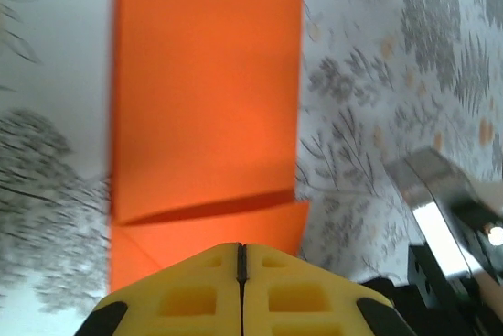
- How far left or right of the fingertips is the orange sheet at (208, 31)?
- 1.2 cm to the left.
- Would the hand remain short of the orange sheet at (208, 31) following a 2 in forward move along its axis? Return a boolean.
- True
